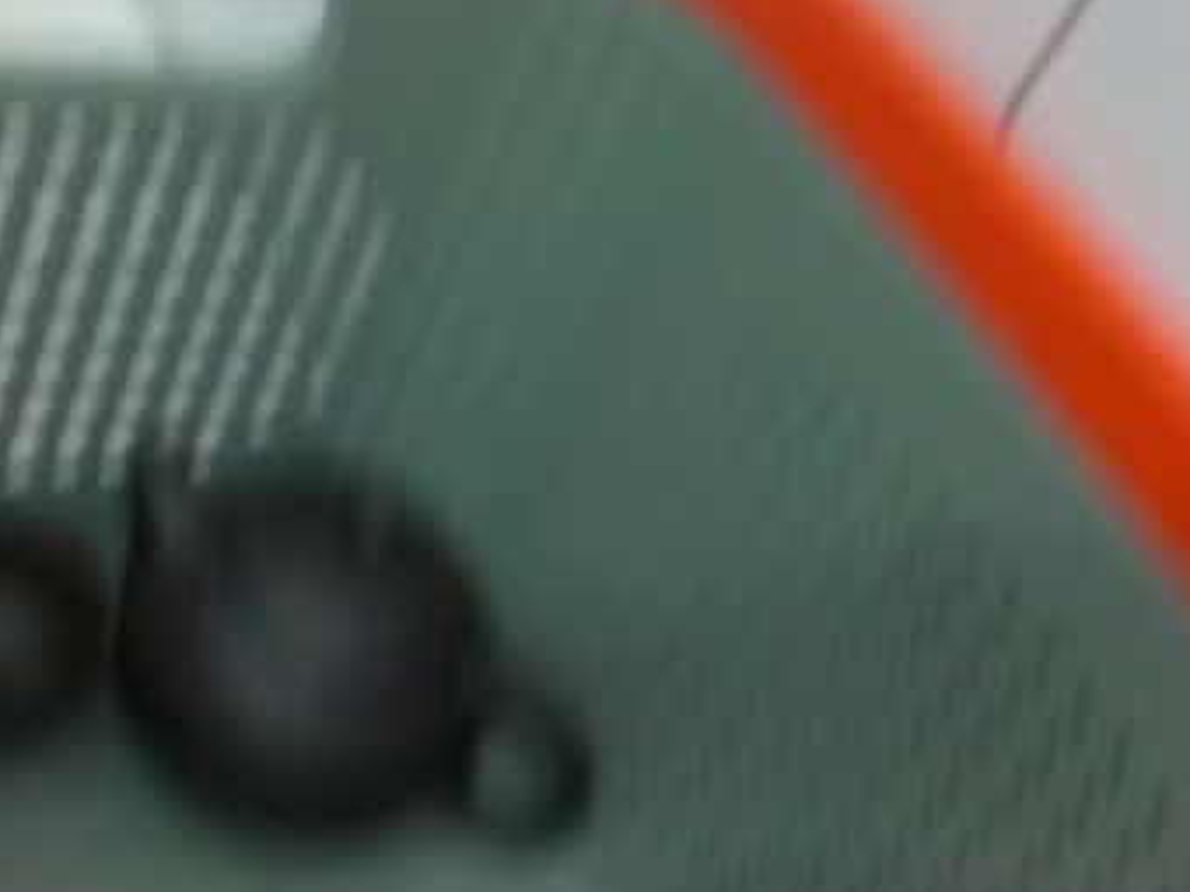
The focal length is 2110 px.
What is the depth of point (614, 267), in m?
0.43
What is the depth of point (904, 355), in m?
0.38
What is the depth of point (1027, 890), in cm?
36.3
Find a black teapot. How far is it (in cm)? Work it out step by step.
Position in the image: (309, 662)
Edges: (350, 825), (361, 472)
Apparent size = √((361 − 350)² + (825 − 472)²) = 353 px
Actual size ≈ 7.0 cm
Distance from the camera = focal length × actual size / apparent size = 2110 × 7.0 / 353 = 41.8 cm
